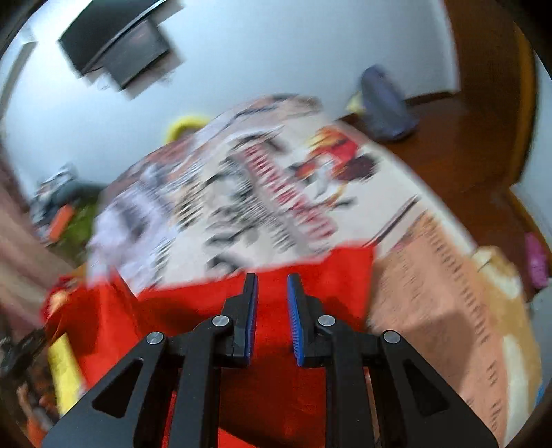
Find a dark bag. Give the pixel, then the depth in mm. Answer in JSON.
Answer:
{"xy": [386, 107], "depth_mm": 923}

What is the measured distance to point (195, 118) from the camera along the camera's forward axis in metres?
1.147

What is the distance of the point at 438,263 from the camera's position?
162 millimetres

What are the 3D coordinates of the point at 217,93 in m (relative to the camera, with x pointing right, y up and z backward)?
(-0.312, 0.803, -1.053)

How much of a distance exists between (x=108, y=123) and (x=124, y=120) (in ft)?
0.462

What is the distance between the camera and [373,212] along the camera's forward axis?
0.263 metres

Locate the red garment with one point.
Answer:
[214,310]

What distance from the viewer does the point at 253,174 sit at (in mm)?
388

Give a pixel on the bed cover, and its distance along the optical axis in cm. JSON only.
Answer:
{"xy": [276, 193], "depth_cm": 36.6}

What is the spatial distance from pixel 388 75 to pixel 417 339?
5.218ft

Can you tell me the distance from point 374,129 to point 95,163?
1964 millimetres

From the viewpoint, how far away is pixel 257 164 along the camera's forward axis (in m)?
0.395

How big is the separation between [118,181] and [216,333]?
28.31 inches

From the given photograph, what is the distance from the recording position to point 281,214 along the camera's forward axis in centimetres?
32.4

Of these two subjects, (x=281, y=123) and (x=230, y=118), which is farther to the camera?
(x=230, y=118)

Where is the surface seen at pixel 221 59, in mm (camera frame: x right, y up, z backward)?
(-270, 953, -898)

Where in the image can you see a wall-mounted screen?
(117, 48)

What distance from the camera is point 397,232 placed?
220 millimetres

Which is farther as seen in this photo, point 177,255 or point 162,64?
point 162,64

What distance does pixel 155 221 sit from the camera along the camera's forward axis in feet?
1.613

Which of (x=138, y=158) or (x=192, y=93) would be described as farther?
(x=138, y=158)
